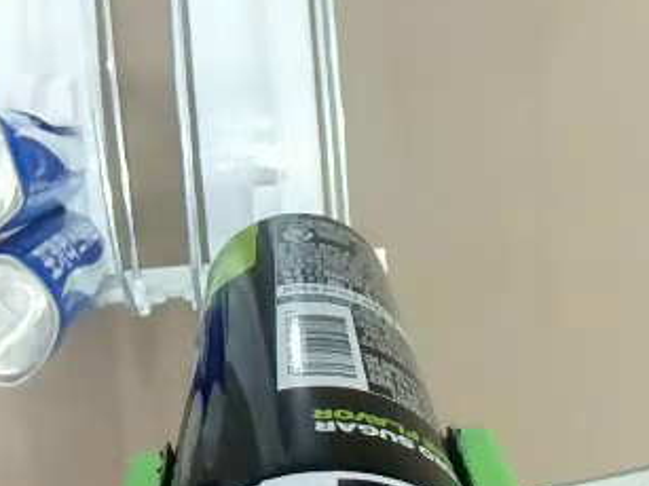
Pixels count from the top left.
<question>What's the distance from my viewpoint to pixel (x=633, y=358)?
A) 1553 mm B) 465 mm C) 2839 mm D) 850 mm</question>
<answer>B</answer>
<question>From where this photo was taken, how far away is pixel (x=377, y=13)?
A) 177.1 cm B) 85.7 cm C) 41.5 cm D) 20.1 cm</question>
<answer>C</answer>
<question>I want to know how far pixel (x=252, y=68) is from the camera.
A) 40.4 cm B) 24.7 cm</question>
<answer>A</answer>
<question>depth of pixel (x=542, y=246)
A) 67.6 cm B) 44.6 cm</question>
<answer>B</answer>
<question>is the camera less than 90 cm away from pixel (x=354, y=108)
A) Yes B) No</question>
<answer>A</answer>
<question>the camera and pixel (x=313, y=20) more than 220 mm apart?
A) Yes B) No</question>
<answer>A</answer>
